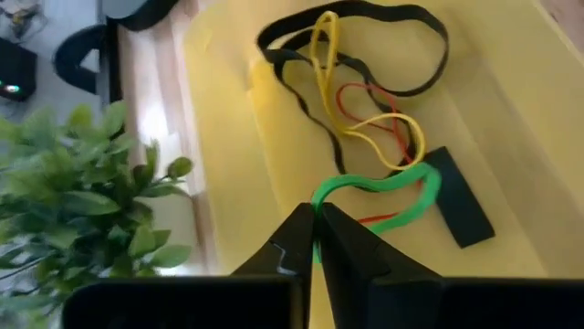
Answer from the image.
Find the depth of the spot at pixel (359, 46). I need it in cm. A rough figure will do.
22
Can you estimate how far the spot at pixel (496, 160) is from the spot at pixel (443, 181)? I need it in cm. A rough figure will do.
4
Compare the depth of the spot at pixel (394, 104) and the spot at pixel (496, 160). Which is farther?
spot at pixel (394, 104)
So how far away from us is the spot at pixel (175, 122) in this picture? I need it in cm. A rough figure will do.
31
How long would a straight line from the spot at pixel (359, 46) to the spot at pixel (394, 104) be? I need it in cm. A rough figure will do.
6
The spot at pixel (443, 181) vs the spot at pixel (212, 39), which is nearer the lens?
spot at pixel (443, 181)
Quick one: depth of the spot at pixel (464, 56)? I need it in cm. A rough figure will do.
19
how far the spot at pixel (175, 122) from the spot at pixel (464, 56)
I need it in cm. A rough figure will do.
27
